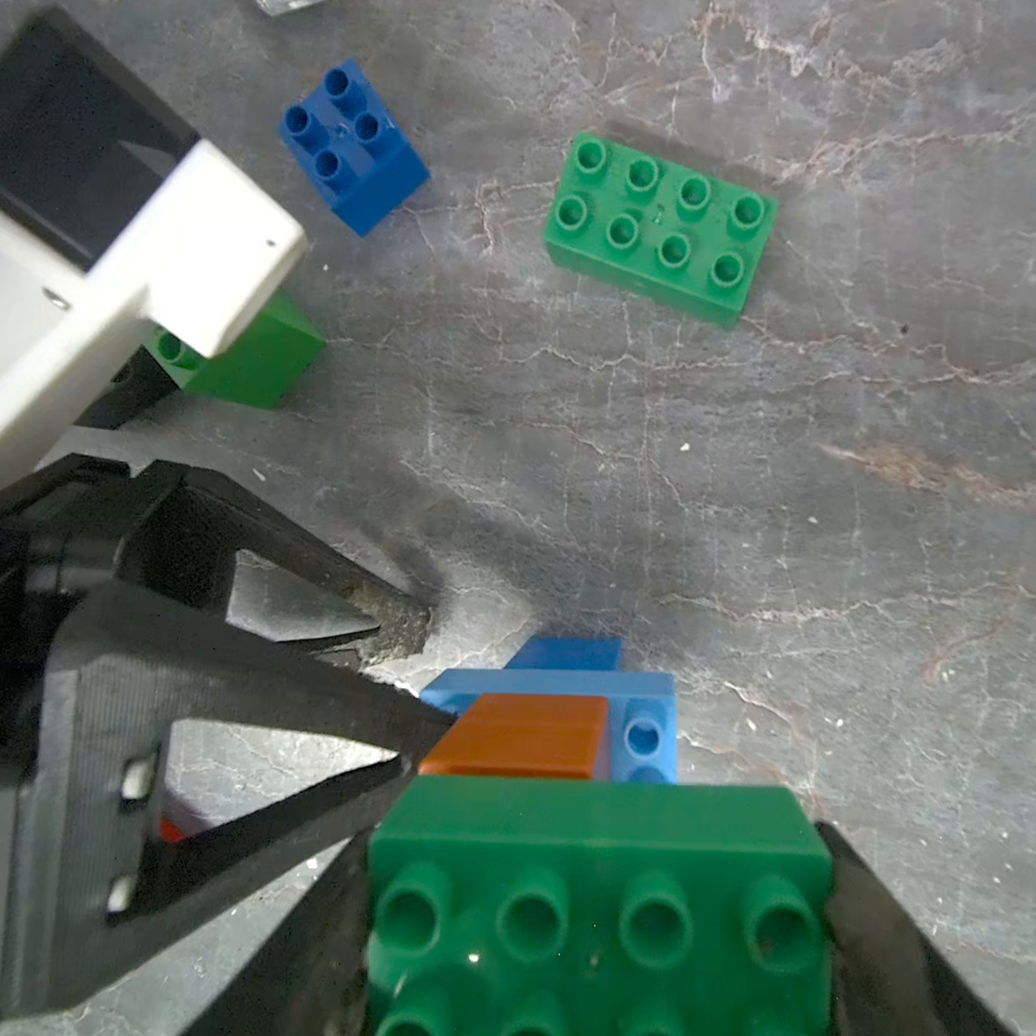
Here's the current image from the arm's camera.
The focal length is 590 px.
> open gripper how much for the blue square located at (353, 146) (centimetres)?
about 3.1 centimetres
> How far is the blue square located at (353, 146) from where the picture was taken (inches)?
about 7.2 inches
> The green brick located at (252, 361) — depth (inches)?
about 7.3 inches
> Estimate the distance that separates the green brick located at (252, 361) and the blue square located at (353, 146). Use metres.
about 0.070 metres
